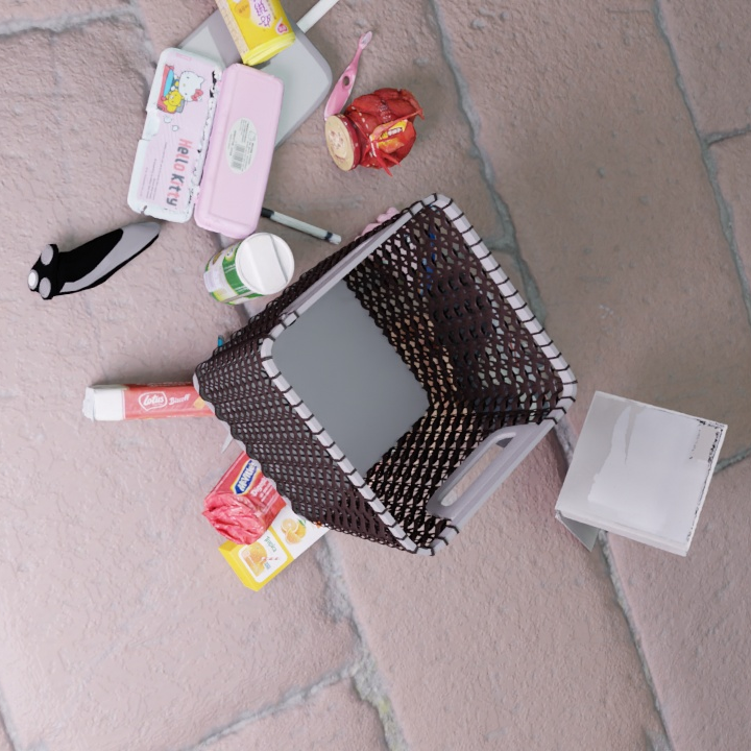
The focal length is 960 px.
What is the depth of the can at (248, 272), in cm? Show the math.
Edge pixels: (204, 268), (294, 267)
Physical size: about 10.1 cm
Size in the image = sqrt((294 - 204)^2 + (268 - 267)^2) = 90 px
Distance from the camera = focal length * physical size / size in the image = 960 * 10.1 / 90 = 107.7 cm
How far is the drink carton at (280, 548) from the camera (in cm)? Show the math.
Edge pixels: (241, 583), (313, 522)
Physical size: about 11.0 cm
Size in the image = sqrt((313 - 241)^2 + (583 - 522)^2) = 94 px
Distance from the camera = focal length * physical size / size in the image = 960 * 11.0 / 94 = 112.3 cm
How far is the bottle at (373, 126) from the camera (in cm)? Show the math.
Edge pixels: (324, 131), (416, 131)
Physical size: about 11.3 cm
Size in the image = 416 - 324 = 92 px
Distance from the camera = focal length * physical size / size in the image = 960 * 11.3 / 92 = 117.9 cm
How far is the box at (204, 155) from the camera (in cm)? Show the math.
Edge pixels: (239, 63), (199, 227)
Physical size: about 19.3 cm
Size in the image = sqrt((239 - 199)^2 + (227 - 63)^2) = 169 px
Distance from the camera = focal length * physical size / size in the image = 960 * 19.3 / 169 = 109.6 cm
